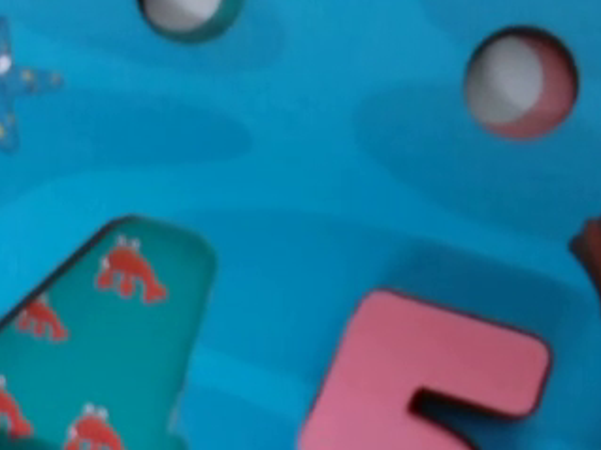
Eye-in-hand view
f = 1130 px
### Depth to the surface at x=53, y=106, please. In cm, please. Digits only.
14.2

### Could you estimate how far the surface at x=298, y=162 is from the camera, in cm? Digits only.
14.0

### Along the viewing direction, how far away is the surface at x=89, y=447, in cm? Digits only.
14.2

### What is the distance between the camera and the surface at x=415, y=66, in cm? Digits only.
13.8

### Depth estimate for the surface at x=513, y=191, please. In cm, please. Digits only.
13.7

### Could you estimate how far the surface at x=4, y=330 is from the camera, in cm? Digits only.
14.3

